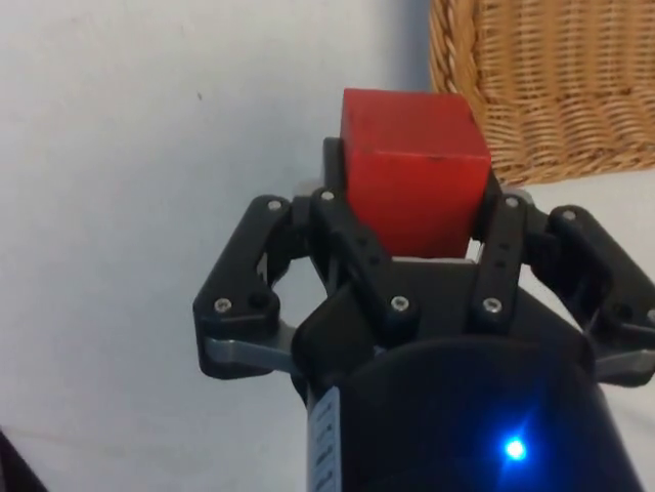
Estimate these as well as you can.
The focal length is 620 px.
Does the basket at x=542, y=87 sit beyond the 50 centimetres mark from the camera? No.
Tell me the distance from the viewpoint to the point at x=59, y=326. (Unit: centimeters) It's 53.0 centimetres away.
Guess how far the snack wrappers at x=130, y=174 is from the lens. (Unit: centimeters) I can't see the snack wrappers here.
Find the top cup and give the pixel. I can't see the top cup here.
